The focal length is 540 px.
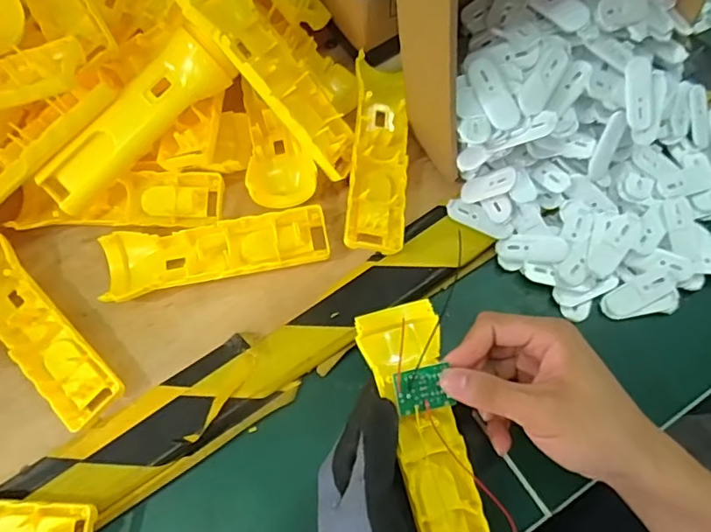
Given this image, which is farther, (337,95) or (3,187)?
(337,95)

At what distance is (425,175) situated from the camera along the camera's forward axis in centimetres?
41.5

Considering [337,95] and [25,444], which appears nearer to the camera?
[25,444]

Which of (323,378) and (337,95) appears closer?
(323,378)

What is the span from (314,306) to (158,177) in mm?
155

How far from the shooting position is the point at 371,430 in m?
0.303

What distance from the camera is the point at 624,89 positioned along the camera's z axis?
1.206ft

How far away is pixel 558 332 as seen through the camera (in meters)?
0.315

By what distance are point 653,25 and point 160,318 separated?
405 mm

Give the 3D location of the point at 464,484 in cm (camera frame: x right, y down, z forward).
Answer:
(6.7, 13.5, 33.3)

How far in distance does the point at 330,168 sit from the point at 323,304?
0.100 m

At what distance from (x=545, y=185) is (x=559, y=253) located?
0.049 metres

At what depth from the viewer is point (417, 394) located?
31.8cm

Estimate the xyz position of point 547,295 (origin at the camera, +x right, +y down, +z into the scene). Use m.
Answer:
(0.138, 0.021, 0.390)

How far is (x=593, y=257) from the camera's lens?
38.2 centimetres

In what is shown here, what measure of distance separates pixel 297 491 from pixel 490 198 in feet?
0.810

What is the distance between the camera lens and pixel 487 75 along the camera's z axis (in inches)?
13.48

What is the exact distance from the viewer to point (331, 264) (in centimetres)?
39.5

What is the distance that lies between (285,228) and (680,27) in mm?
313

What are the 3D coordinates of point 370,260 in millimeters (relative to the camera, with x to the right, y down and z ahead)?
(11, -4, 395)

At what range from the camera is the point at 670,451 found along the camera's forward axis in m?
0.300
